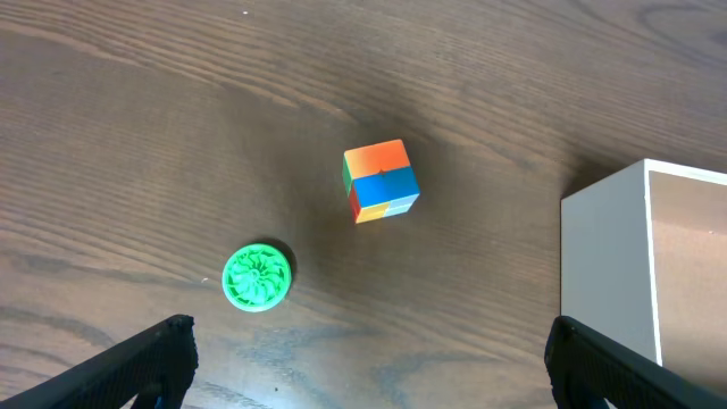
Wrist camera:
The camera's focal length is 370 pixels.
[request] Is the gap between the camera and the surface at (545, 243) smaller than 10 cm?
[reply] no
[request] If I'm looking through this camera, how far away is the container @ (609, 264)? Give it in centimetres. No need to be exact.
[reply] 28 cm
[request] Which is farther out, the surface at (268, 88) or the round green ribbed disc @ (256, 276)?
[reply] the surface at (268, 88)
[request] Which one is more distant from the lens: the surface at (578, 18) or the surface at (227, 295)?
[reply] the surface at (578, 18)
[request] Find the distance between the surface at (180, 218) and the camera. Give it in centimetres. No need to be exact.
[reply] 31 cm
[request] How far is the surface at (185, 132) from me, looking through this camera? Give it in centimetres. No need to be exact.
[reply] 33 cm
